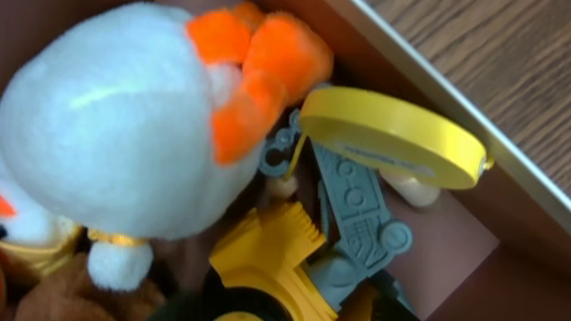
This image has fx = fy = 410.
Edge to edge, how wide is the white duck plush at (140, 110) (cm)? ~7.2 cm
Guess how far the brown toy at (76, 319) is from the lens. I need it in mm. ~127 mm
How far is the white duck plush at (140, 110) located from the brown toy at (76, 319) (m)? ~0.070 m
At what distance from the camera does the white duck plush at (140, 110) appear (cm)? ~11.1 cm
